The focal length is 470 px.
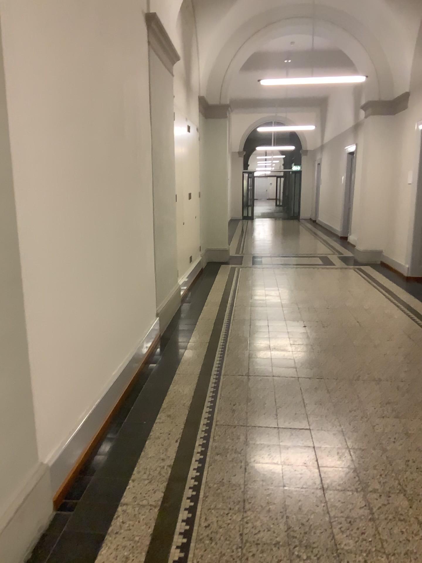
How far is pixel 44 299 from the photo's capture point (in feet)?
7.00

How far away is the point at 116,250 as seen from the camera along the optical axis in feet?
11.1

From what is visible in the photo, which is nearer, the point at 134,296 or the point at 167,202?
the point at 134,296

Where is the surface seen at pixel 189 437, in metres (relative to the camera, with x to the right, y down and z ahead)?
(-0.13, 0.99, 2.85)

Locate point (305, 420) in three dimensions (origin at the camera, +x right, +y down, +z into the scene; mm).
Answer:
(623, 945, 3041)

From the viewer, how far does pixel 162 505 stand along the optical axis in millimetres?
2229

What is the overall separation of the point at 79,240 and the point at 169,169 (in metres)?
2.40

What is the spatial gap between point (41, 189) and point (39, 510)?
1.42 meters

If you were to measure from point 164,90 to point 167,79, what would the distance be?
0.18 meters

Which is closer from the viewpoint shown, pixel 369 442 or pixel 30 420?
pixel 30 420

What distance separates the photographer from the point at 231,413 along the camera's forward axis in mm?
3148

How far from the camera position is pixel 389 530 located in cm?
209

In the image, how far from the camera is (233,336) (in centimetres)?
469

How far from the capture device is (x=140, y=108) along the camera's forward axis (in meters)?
3.82

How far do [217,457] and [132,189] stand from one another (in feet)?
7.10

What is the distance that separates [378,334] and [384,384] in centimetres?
127

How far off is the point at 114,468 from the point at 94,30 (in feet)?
8.29

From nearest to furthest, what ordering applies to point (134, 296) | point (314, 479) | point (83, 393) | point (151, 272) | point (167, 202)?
point (314, 479) < point (83, 393) < point (134, 296) < point (151, 272) < point (167, 202)

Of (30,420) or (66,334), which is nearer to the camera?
(30,420)

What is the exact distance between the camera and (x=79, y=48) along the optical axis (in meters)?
2.54

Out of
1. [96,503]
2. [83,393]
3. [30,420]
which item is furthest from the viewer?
[83,393]

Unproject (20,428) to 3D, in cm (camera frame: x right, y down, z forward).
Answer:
(-78, 63, 192)

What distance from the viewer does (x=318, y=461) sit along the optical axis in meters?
2.57
